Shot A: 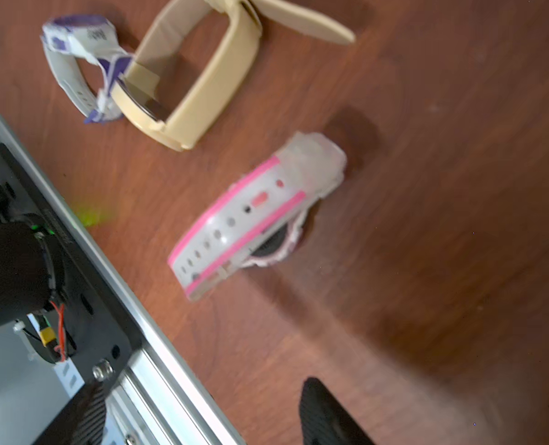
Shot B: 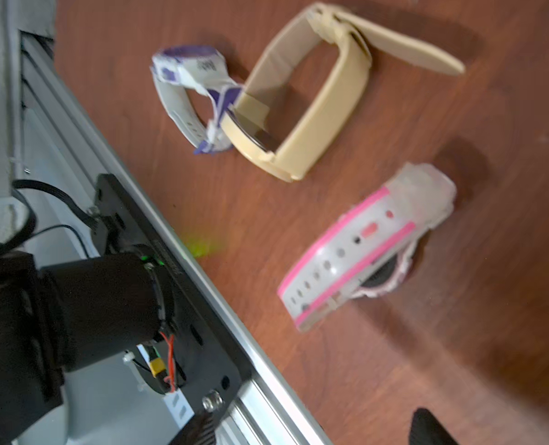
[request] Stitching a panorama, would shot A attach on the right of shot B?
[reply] yes
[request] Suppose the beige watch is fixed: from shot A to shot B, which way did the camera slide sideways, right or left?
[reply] left
